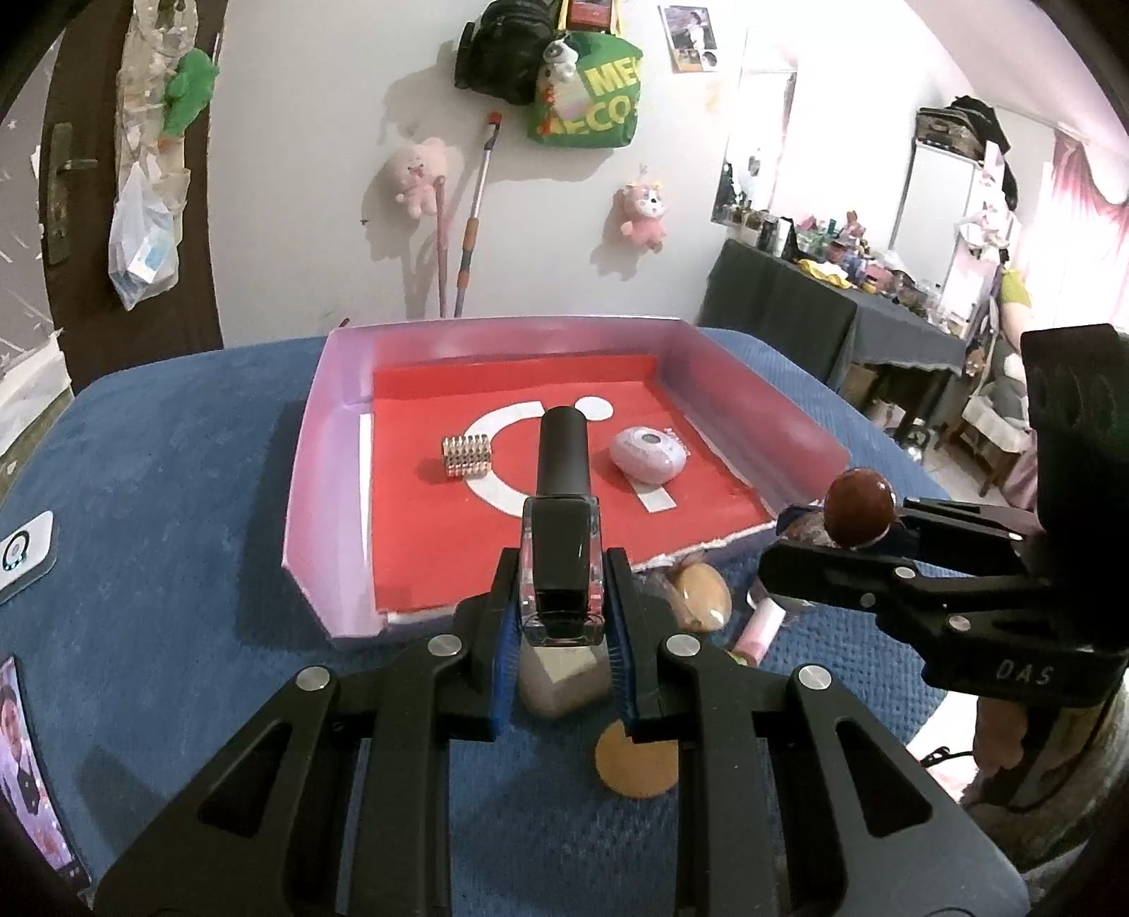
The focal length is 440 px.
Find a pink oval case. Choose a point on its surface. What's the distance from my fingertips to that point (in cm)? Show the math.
Where the fingertips would meet: pixel (559, 564), depth ≈ 13.1 cm
Pink oval case: pixel (648, 456), depth ≈ 28.7 cm
Forward = object depth - fingertip depth = 28.7 - 13.1 = 15.6 cm
Right of the fingertips ≈ 5.9 cm
Down from the fingertips ≈ -3.1 cm
Straight-line distance = √(forward² + right² + down²) = √(15.6² + 5.9² + (-3.1)²) = 17.0 cm
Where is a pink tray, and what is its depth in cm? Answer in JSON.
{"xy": [310, 494], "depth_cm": 18.7}
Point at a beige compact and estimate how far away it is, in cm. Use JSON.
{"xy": [564, 680], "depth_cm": 16.5}
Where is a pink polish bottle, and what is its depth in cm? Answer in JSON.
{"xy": [758, 628], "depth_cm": 19.7}
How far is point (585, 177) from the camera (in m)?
1.222
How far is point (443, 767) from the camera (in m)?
0.055
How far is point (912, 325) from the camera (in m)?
1.153
